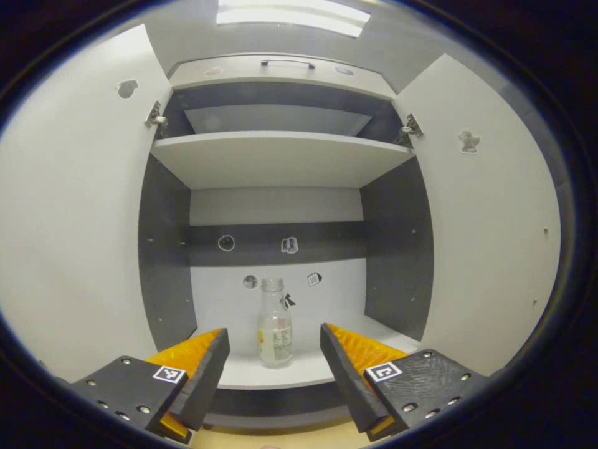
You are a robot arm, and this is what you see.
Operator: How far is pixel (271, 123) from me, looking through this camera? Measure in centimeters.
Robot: Its depth is about 46.9 centimeters.
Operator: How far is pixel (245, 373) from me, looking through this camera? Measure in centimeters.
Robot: Its depth is about 26.6 centimeters.
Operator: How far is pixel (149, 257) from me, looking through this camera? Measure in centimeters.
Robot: Its depth is about 25.6 centimeters.
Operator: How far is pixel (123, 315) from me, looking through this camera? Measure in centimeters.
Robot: Its depth is about 14.2 centimeters.
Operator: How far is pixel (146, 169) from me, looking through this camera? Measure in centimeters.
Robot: Its depth is about 24.6 centimeters.
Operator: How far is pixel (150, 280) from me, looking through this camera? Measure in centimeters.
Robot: Its depth is about 24.5 centimeters.
